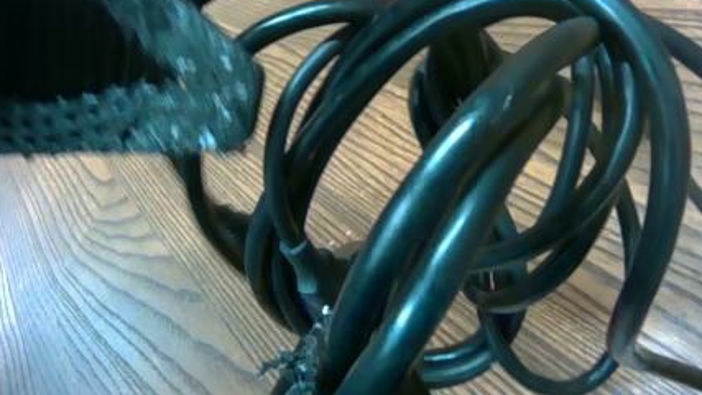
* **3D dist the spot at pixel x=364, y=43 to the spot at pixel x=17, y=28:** 0.07 m
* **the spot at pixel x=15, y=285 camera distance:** 0.43 m
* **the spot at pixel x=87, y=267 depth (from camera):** 0.39 m
